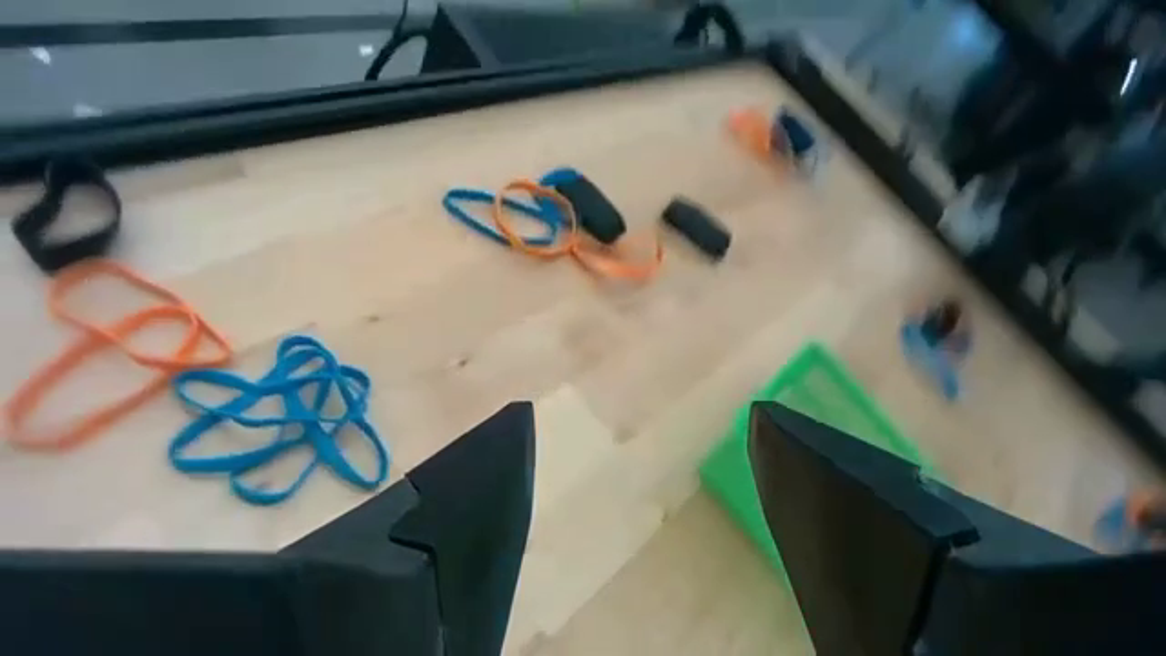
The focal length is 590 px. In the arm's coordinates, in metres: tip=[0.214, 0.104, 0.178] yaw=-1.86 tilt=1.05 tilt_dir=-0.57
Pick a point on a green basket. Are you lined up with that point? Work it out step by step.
Green basket: pixel (811, 385)
Where the gripper would land, going straight down: (423, 615)
Gap right in the picture ≈ 0.218 m
Gap up in the picture ≈ 0.148 m
Picture right, in the arm's axes = (cos(yaw), sin(yaw)) = (cos(-1.86), sin(-1.86)) = (-0.285, -0.958)
Picture up, in the arm's axes = (-sin(yaw), cos(yaw)) = (0.958, -0.285)
Move = gap right * picture right + gap up * picture up = 0.218 * (-0.285, -0.958) + 0.148 * (0.958, -0.285) = (0.080, -0.251) m
New position = tip + move = (0.214, 0.104) + (0.080, -0.251) = (0.294, -0.147) m
Distance to move = sqrt(0.080^2 + (-0.251)^2) = 0.263 m
Lined up (within 0.02 m)? 0.263 >= 0.02, so no
